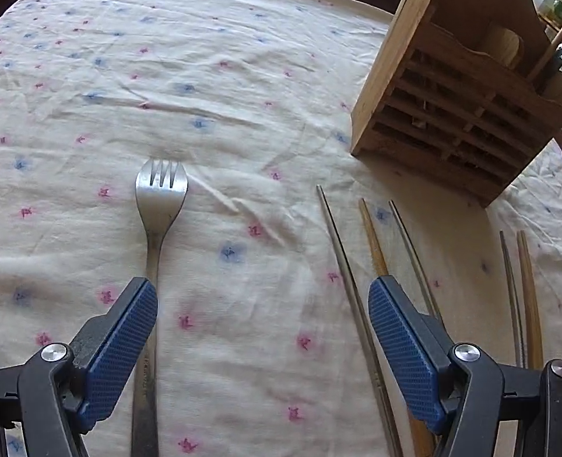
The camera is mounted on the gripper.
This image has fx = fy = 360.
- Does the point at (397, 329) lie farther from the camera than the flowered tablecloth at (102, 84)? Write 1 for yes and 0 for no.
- 0
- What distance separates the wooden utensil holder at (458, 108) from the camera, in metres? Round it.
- approx. 0.22 metres
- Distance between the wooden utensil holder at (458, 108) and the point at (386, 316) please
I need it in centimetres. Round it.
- approx. 18 centimetres
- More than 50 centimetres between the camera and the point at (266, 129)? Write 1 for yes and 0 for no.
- 0
